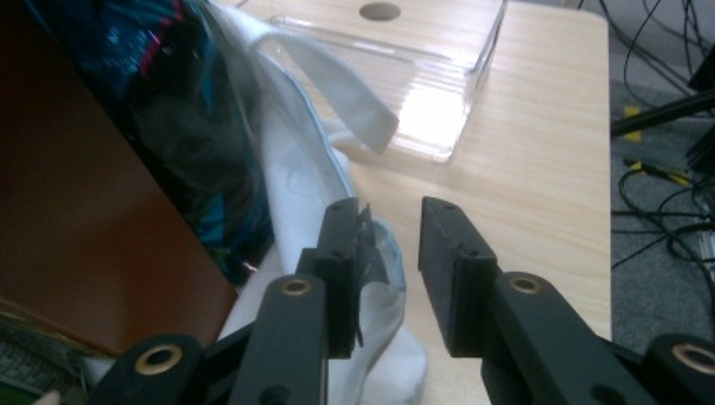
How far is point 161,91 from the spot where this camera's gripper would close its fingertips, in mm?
82

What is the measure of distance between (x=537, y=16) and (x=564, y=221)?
302 mm

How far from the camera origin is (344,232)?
0.086 meters

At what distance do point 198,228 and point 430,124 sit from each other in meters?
0.204

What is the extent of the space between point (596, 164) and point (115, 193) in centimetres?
30.9

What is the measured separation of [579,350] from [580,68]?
1.291 feet

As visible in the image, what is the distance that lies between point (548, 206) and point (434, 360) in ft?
0.450

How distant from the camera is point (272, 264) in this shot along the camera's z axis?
0.217 meters

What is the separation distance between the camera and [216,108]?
0.138 metres

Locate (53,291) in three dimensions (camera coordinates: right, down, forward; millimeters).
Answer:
(-91, 26, 109)

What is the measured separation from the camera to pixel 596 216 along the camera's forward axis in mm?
249

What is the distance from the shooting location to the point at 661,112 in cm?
106.1

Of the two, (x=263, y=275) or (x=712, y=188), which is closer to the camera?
(x=263, y=275)

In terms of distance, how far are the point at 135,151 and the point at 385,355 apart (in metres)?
0.151

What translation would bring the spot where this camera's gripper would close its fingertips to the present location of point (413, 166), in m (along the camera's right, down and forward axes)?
(0.035, -0.035, 0.170)

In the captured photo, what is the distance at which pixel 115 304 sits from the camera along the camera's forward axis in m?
0.132

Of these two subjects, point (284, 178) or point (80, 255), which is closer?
point (80, 255)

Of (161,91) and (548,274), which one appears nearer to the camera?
(161,91)

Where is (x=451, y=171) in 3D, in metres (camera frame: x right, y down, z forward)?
(0.071, -0.024, 0.279)

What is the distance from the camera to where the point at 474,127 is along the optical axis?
1.017 feet

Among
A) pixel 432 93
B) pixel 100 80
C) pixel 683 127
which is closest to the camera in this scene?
pixel 100 80

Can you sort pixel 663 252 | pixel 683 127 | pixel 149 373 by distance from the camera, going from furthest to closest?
pixel 683 127, pixel 663 252, pixel 149 373

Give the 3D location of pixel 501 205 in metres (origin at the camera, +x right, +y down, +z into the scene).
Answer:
(0.102, 0.001, 0.258)

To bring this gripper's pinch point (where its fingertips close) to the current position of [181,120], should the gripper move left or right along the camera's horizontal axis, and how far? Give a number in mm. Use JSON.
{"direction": "left", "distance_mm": 70}

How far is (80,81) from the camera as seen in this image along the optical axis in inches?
3.95

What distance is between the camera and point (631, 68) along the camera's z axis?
145.9cm

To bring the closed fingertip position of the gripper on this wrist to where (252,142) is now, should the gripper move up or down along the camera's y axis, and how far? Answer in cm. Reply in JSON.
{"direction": "up", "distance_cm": 3.5}
